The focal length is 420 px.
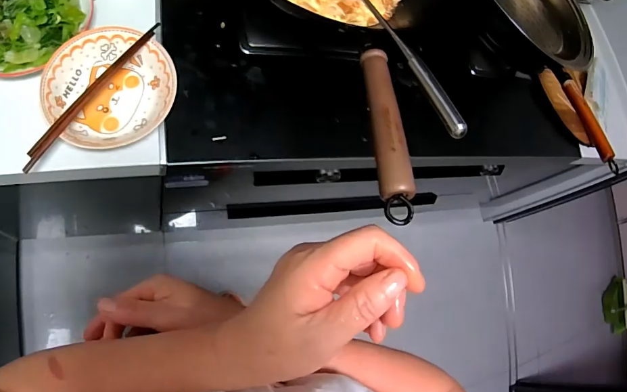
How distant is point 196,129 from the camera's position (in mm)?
512

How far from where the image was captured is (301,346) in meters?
0.198

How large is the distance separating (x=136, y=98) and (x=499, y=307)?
5.207ft

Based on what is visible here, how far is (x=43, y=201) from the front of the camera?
1056 mm

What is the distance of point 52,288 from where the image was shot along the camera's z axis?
1.022m

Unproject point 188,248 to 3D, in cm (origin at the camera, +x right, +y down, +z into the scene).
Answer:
(-36.2, 15.3, 116.8)

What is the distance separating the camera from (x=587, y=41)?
66.9cm

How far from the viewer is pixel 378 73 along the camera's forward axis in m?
0.394

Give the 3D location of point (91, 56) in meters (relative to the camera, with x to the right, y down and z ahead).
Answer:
(-0.285, -0.189, 0.471)

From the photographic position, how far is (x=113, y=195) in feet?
3.594

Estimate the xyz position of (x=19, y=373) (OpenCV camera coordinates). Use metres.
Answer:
(-0.192, 0.125, 0.211)

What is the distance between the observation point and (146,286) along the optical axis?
28.7cm

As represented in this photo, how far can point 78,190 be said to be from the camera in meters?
1.034
